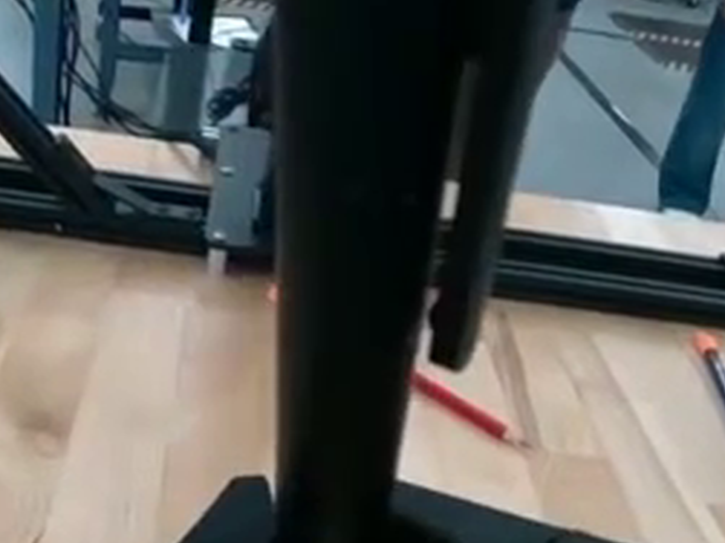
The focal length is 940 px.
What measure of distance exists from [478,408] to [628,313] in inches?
7.58

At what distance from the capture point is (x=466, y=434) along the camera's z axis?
20.44 inches

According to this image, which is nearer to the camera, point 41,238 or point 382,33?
point 382,33

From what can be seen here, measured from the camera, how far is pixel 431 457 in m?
0.49

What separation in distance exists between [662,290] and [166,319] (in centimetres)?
34.7

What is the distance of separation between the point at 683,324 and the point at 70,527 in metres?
0.45

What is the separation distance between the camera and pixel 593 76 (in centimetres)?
438.4

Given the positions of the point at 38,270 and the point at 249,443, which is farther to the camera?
the point at 38,270

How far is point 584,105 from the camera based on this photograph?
13.348 feet

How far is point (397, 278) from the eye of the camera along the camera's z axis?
0.233ft

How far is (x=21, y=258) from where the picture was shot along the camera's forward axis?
580 millimetres

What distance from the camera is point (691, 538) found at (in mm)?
483

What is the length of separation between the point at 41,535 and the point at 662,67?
4727mm

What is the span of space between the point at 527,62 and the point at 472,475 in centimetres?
44.2

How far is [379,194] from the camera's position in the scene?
0.219 feet

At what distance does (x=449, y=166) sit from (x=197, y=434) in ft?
1.38

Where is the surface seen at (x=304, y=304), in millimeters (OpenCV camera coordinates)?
(-5, 3, 74)

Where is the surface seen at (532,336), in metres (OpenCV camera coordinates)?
(0.107, 0.043, 0.628)

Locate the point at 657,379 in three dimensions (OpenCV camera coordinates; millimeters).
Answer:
(180, 68, 612)

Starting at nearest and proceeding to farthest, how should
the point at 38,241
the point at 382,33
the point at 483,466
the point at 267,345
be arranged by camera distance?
the point at 382,33, the point at 483,466, the point at 267,345, the point at 38,241

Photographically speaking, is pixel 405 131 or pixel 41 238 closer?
pixel 405 131

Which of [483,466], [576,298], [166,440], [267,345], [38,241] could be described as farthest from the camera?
[576,298]

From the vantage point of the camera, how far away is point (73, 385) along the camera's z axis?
48.0cm
